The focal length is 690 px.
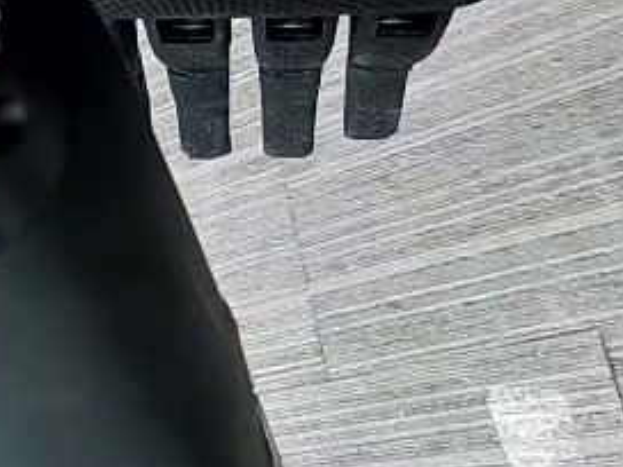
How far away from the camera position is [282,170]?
0.696m

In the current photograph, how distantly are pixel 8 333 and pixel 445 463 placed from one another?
60.6 cm

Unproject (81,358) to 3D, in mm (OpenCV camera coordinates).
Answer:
(-22, 12, 64)

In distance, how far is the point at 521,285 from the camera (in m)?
0.604

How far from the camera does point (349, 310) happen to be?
0.659 metres

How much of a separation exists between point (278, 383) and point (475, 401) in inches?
7.24

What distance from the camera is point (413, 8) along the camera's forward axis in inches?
3.88

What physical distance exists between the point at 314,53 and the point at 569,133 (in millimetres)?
507

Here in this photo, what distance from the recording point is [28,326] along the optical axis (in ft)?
0.196

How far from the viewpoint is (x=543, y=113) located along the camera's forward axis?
0.606 m

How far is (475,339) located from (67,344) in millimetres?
580

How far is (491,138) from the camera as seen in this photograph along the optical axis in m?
0.621

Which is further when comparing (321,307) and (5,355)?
(321,307)

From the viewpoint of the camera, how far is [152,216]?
69 millimetres

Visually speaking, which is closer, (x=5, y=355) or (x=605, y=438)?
(x=5, y=355)

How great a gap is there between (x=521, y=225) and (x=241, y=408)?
55.3 cm

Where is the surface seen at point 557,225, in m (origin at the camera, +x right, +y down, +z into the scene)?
(0.201, -0.007, 0.595)

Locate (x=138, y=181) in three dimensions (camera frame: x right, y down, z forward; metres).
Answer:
(-0.017, -0.005, 0.067)

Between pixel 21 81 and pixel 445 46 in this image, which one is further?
pixel 445 46

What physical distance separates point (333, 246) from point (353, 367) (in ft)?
0.375

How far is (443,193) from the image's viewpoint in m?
0.633
